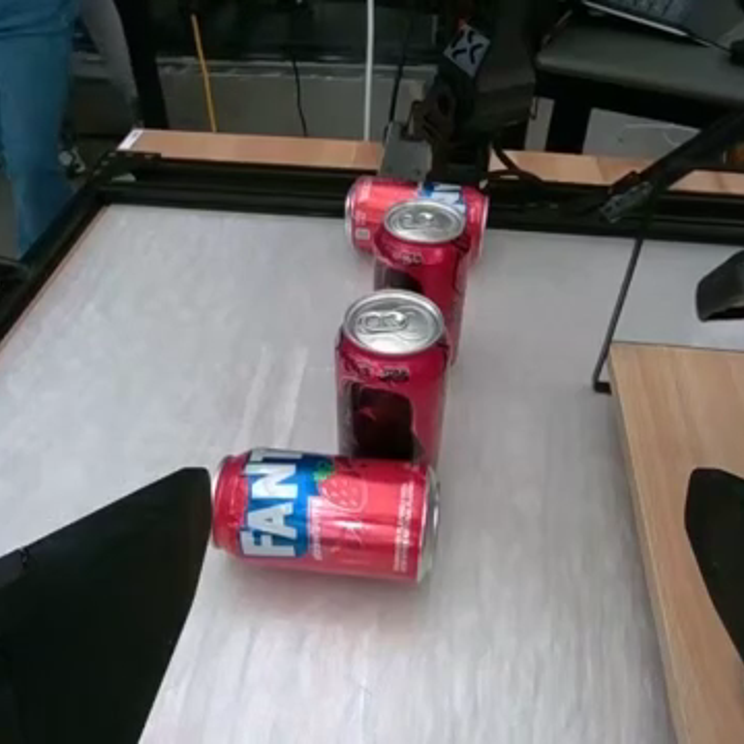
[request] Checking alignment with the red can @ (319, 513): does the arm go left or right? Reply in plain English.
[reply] Left.
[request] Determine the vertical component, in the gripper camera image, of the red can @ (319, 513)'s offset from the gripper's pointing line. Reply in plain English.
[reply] About 13.1cm down.
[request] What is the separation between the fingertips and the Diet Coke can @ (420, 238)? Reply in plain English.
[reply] 33.4cm.
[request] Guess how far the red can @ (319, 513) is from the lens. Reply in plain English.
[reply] 35.0cm.
